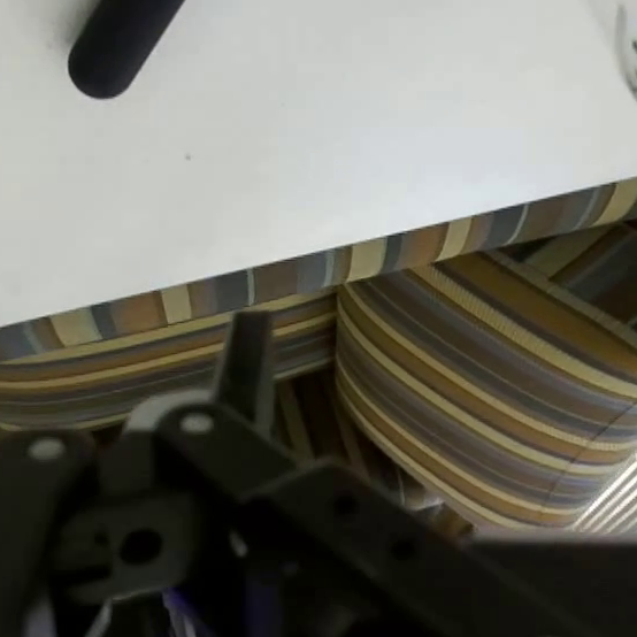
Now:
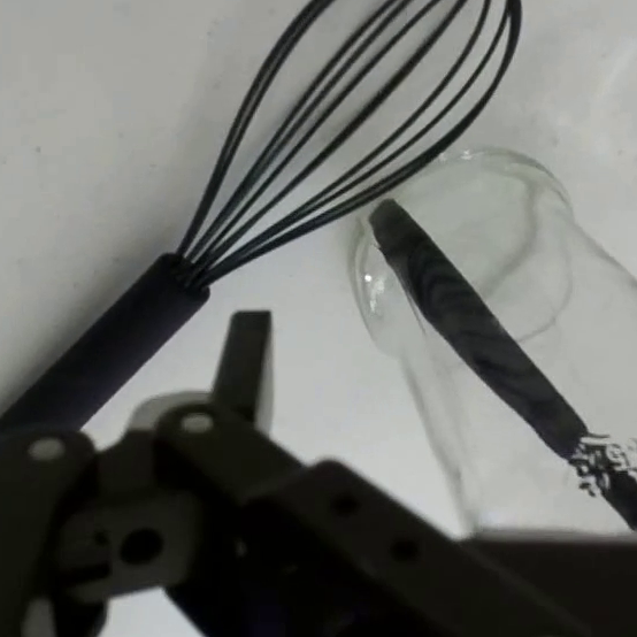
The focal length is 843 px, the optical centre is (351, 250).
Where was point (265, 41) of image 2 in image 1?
out of view
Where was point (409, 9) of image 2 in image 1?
out of view
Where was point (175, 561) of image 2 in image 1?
on the gripper
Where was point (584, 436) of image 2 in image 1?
out of view
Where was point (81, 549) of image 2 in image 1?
on the gripper
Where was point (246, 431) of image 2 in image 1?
on the gripper
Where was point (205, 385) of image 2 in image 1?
out of view
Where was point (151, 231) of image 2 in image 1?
out of view
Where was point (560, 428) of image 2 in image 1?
out of view
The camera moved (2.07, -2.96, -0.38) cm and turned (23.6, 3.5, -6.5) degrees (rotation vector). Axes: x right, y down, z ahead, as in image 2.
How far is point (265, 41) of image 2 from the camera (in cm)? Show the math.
Same point in image 1: out of view, so can't triangulate
Estimated depth ≈ 25.9 cm
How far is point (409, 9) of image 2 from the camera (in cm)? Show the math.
Same point in image 1: out of view, so can't triangulate
Estimated depth ≈ 26.6 cm
